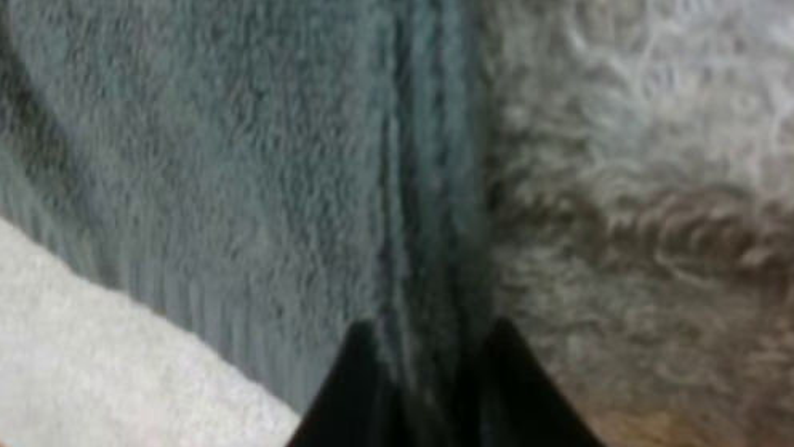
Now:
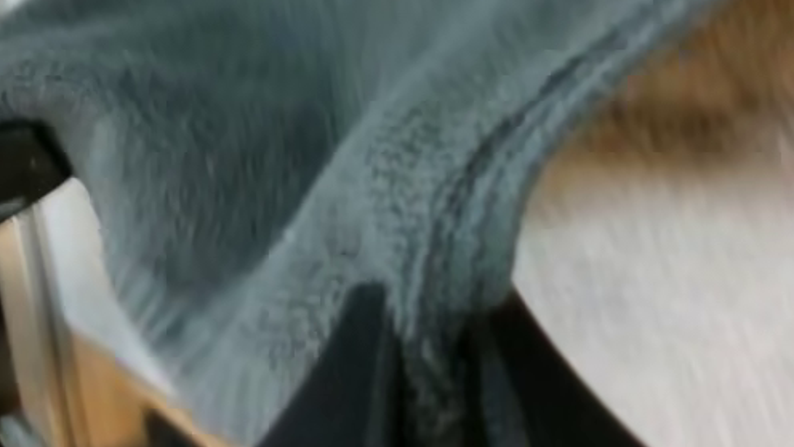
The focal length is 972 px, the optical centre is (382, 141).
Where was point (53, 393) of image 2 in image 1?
out of view
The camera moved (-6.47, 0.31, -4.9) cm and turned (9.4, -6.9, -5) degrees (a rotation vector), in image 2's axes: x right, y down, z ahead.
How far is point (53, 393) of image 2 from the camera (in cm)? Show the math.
Same point in image 1: out of view, so can't triangulate
Depth ≈ 62.4 cm
